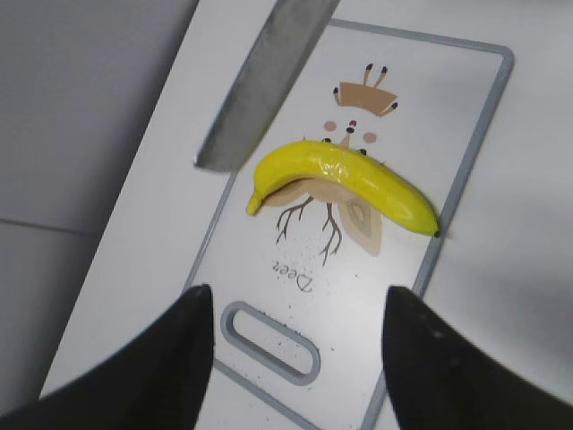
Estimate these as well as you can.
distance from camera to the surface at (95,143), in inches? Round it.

Its depth is about 21 inches.

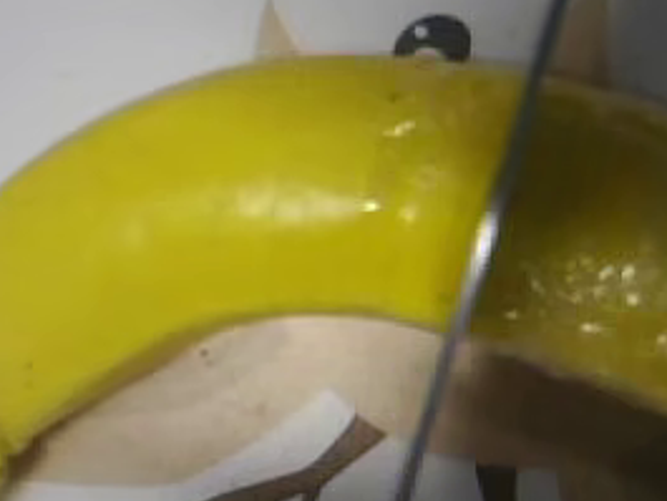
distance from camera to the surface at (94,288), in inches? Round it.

Its depth is about 6 inches.

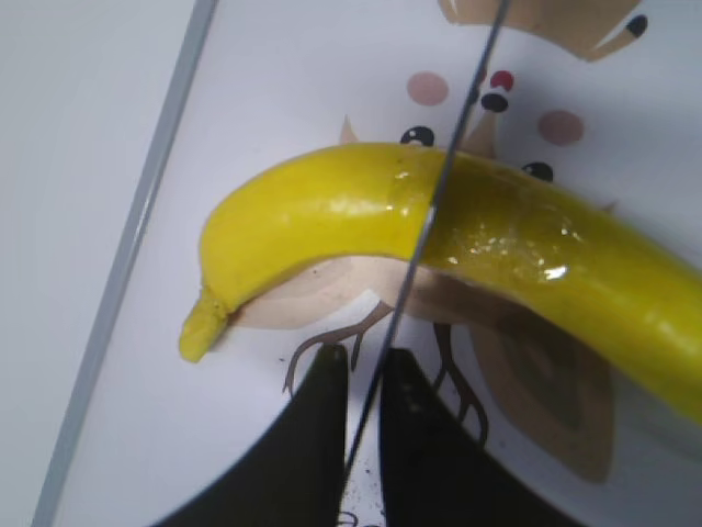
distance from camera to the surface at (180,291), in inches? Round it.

Its depth is about 8 inches.

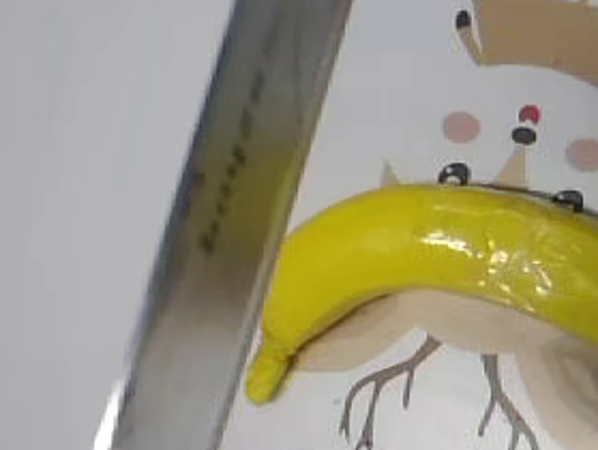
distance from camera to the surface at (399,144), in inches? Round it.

Its depth is about 14 inches.

